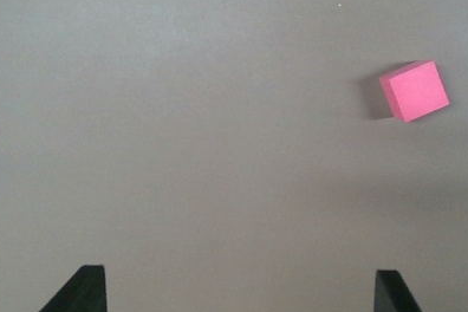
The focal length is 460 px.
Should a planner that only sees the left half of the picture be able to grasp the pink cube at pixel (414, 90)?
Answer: no
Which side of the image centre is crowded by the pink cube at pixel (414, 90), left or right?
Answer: right
